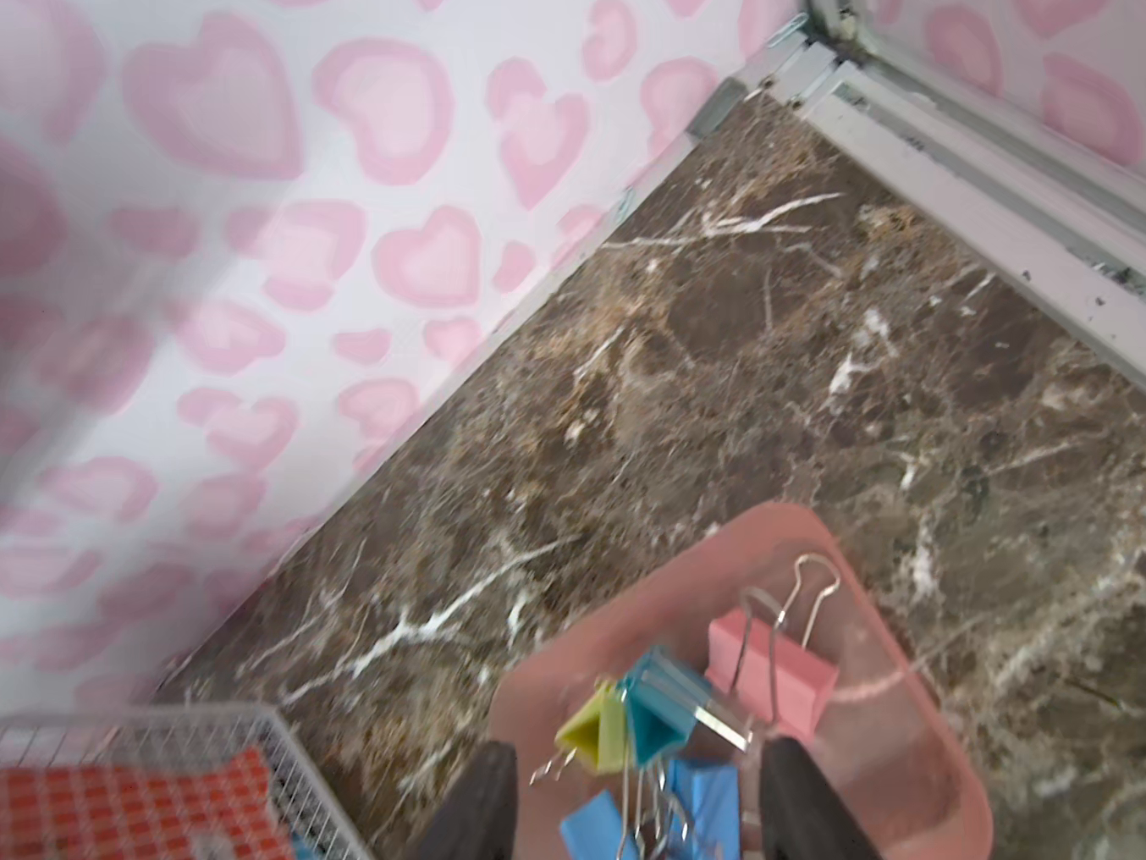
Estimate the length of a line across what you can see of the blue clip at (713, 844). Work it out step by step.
Real size ≈ 2.9 cm
Edge pixels: (670, 844), (740, 844)
Size in pixels = 740 − 670 = 70 px
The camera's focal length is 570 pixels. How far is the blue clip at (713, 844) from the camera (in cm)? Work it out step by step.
Distance from the camera = focal length × real size ÷ size in pixels = 570 × 2.9 ÷ 70 = 23.6 cm
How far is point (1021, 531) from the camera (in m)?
0.23
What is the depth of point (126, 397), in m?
0.36
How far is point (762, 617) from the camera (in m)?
0.26
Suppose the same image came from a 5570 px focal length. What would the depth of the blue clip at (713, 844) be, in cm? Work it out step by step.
Distance from the camera = focal length × real size ÷ size in pixels = 5570 × 2.9 ÷ 70 = 230.8 cm
